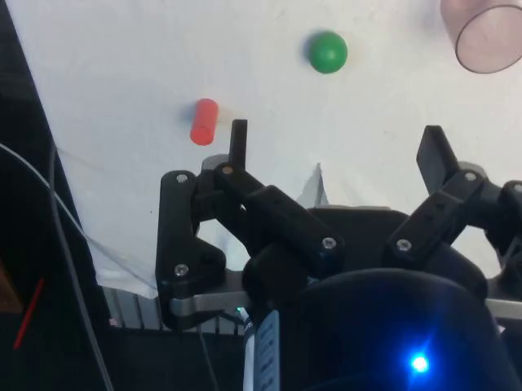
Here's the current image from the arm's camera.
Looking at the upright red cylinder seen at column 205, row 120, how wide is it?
The upright red cylinder seen at column 205, row 120 is roughly 31 mm across.
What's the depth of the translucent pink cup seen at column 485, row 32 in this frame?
Measured from the camera, the translucent pink cup seen at column 485, row 32 is 453 mm away.
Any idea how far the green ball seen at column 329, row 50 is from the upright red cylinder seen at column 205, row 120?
The straight-line distance between the green ball seen at column 329, row 50 and the upright red cylinder seen at column 205, row 120 is 167 mm.
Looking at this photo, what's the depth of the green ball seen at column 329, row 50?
From where the picture was taken, the green ball seen at column 329, row 50 is about 537 mm away.
